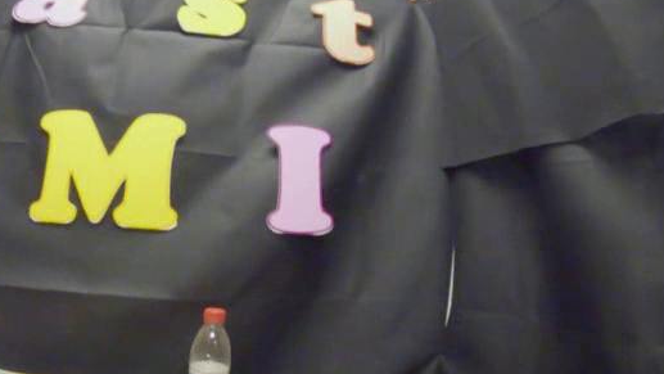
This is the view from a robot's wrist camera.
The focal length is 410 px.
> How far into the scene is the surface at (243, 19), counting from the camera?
1.075 metres.
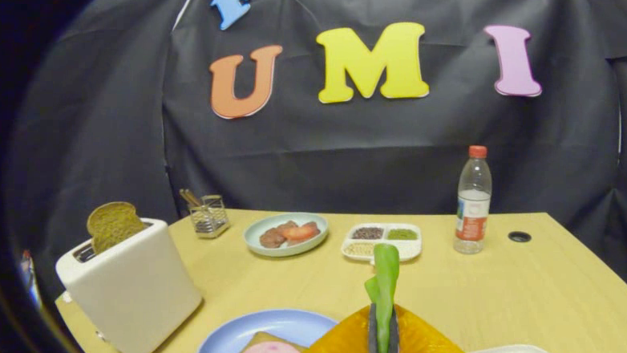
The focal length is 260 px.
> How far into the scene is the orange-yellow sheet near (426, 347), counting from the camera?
0.078 metres.
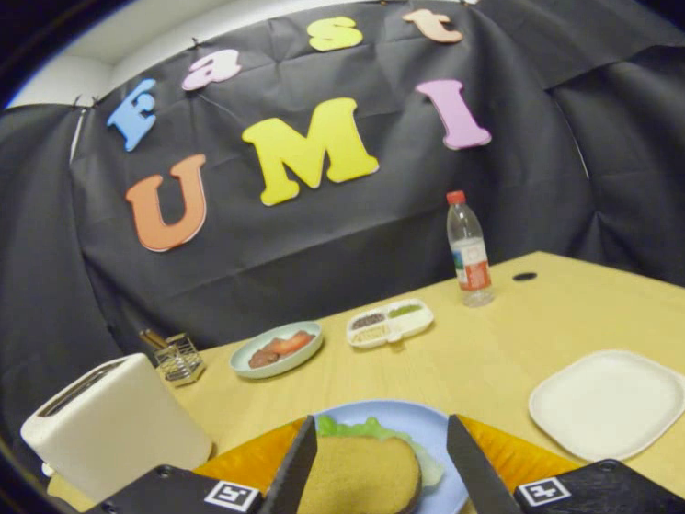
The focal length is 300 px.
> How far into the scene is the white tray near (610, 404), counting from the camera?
0.145 metres.
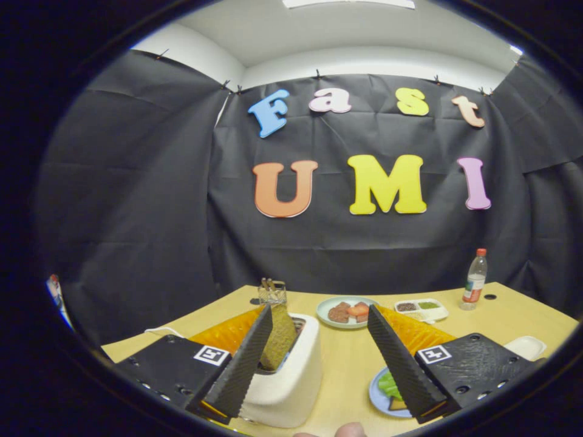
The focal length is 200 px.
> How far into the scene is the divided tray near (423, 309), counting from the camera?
0.444 metres.
